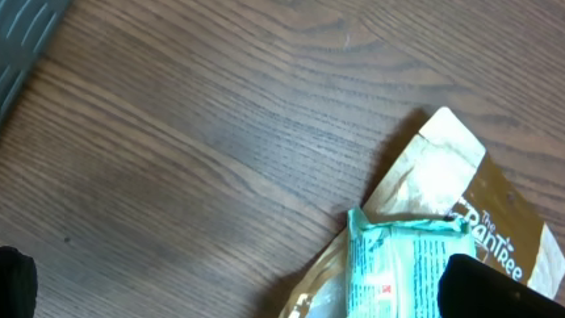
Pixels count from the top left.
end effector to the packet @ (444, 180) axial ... 15.2 centimeters
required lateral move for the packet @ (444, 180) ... right
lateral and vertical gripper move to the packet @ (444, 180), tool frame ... 13.2 centimeters right; 7.8 centimeters down
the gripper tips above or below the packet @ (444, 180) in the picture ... below
